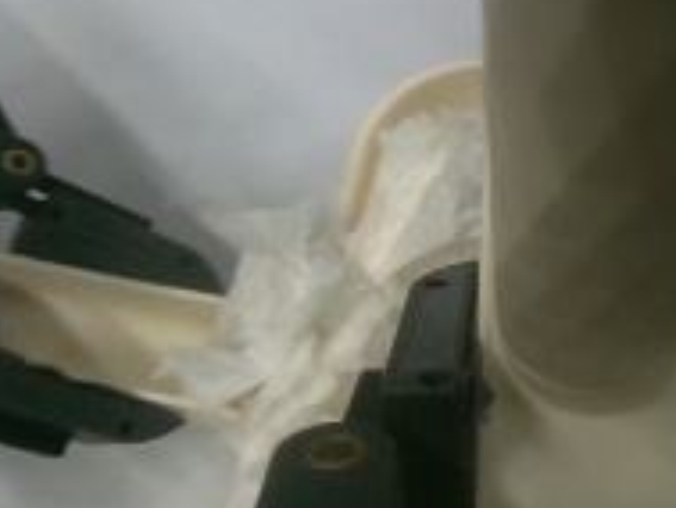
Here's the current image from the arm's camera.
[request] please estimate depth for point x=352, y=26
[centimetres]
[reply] 23.4 centimetres.
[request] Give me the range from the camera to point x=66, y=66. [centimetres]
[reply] 24.7 centimetres.
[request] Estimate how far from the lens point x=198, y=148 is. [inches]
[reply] 8.8 inches.
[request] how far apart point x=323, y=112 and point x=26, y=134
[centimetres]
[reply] 8.3 centimetres.
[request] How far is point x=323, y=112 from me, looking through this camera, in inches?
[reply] 8.7 inches.
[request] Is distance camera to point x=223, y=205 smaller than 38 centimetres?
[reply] Yes.
